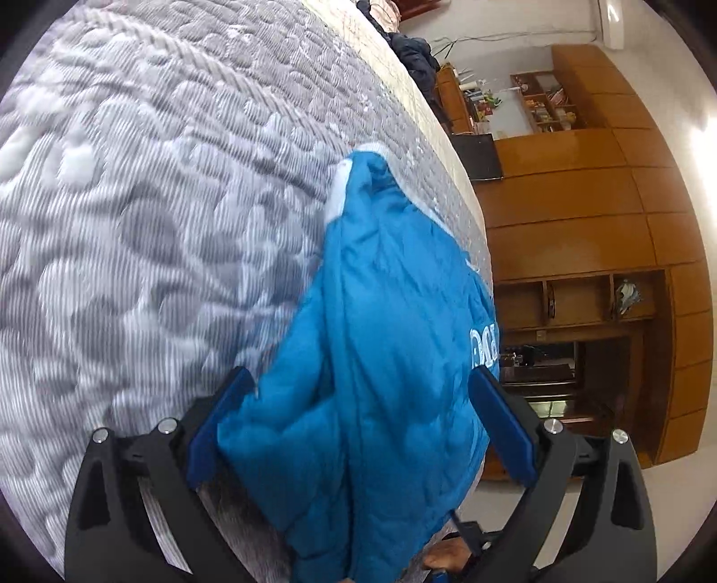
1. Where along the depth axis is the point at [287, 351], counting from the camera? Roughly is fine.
About 11 cm
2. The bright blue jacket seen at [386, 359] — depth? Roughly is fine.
About 12 cm
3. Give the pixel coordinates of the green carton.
I'd need a view that shows the green carton, and this one doesn't.
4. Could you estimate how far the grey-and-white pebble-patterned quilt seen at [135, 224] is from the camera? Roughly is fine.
About 7 cm
